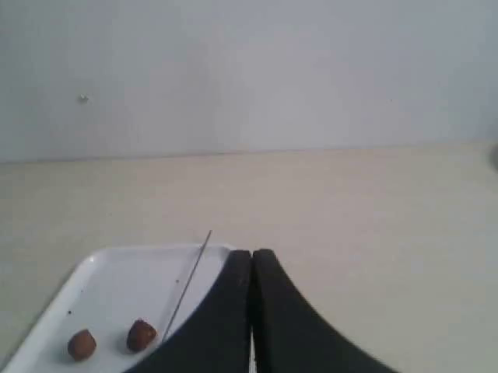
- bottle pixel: no bottle in view
